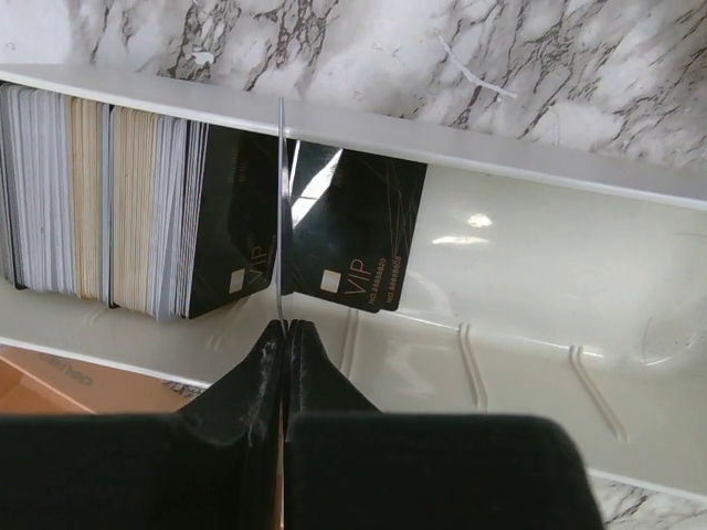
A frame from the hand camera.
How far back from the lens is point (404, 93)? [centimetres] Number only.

20.5

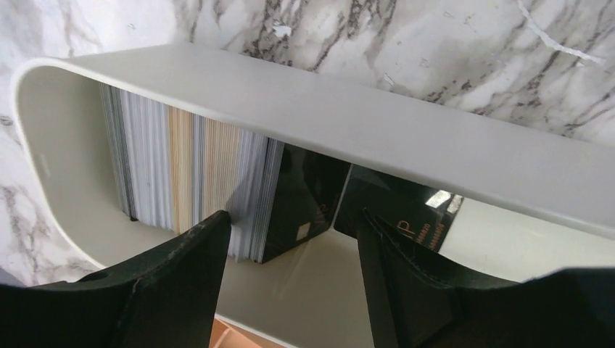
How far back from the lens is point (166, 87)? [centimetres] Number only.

10.2

